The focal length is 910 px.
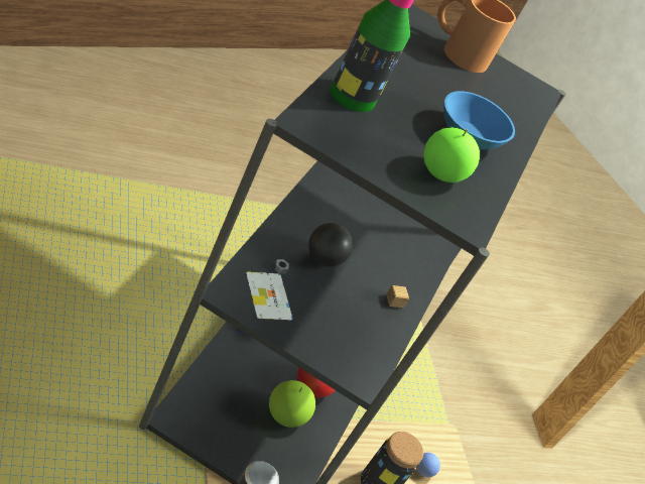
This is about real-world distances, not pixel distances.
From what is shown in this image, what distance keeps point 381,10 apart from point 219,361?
762 mm

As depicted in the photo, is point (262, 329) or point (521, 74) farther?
point (521, 74)

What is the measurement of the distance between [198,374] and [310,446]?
228mm

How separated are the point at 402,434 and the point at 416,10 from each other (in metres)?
0.677

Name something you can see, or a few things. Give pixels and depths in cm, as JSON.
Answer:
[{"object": "jar", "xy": [394, 460], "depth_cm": 146.8}, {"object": "cube", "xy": [397, 296], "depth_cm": 137.7}, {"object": "bowl", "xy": [478, 119], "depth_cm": 121.8}, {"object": "card", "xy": [269, 295], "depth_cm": 131.2}]

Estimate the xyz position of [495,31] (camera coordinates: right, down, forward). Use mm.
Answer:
(242, -295, 1283)

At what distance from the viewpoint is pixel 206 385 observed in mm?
1559

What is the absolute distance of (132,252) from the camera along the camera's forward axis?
172.9 cm

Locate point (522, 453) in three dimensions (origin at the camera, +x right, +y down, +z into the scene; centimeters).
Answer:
(61.4, 64.8, 280.9)

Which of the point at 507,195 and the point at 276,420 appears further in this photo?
the point at 276,420

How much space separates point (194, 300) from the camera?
4.139ft

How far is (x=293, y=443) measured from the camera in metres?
1.543

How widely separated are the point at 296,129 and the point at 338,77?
11.0cm

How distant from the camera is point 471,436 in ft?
9.122

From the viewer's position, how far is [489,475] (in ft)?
8.854

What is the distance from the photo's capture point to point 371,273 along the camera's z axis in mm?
1427

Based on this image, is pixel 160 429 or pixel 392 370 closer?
pixel 392 370

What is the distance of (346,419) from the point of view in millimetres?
1619
